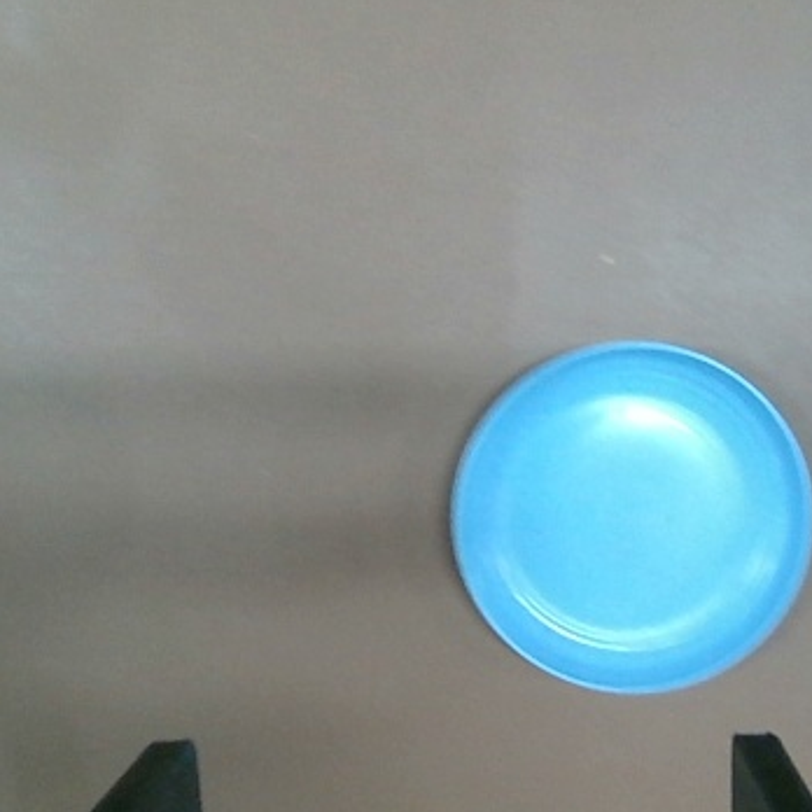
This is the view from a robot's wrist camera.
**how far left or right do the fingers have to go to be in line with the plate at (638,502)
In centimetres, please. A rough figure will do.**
8 cm right

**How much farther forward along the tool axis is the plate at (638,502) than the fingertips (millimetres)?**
344 mm

